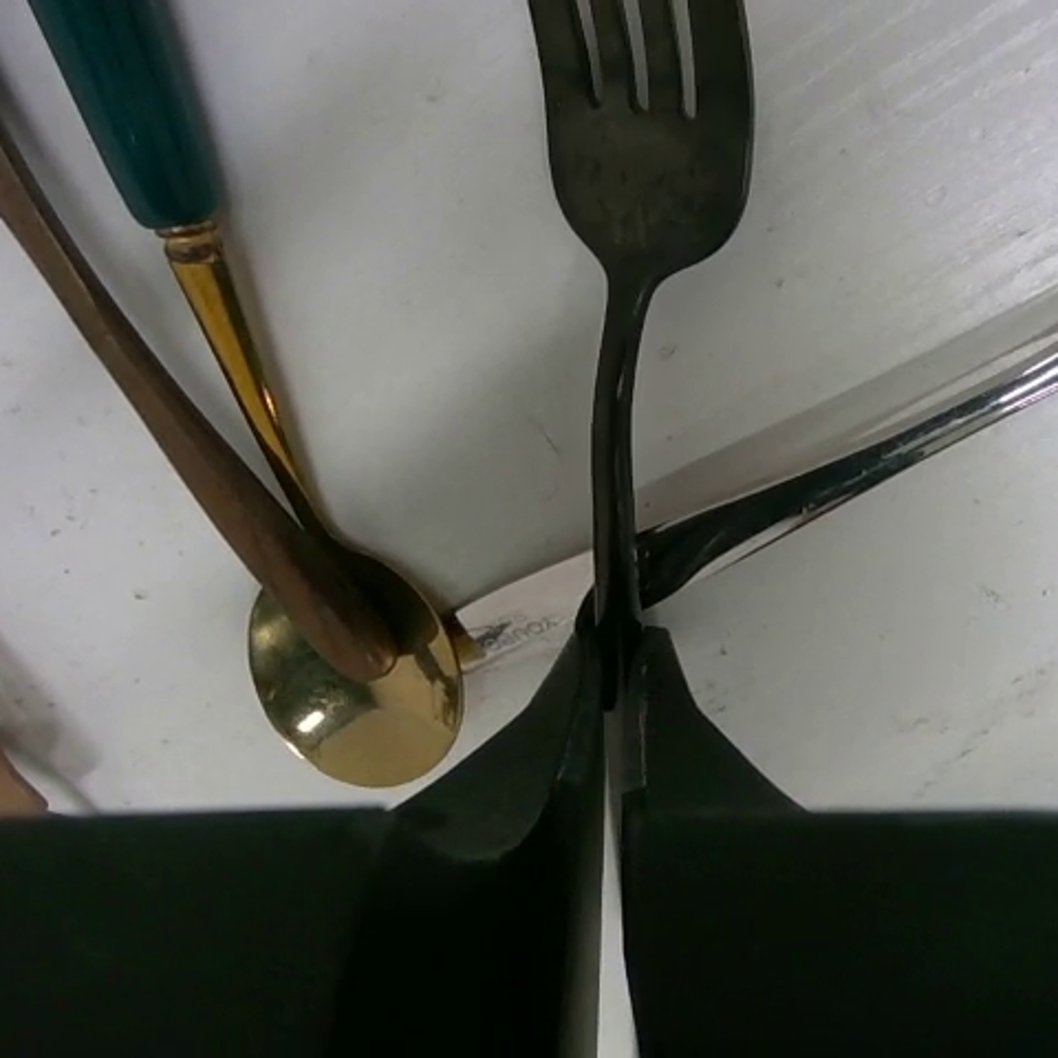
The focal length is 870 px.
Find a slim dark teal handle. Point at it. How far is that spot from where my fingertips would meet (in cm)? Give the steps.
Where the fingertips would meet: at (626, 648), depth ≈ 14.9 cm
Slim dark teal handle: at (115, 49), depth ≈ 10.1 cm
Ahead = object depth - fingertip depth = 10.1 - 14.9 = -4.8 cm
Right of the fingertips ≈ -5.8 cm
Down from the fingertips ≈ -7.6 cm
Straight-line distance = √(ahead² + right² + down²) = √((-4.8)² + (-5.8)² + (-7.6)²) = 10.7 cm
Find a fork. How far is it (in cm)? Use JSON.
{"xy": [649, 164], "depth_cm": 10.4}
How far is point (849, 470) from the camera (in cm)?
13.0
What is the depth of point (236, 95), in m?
0.110
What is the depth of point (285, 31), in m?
0.105
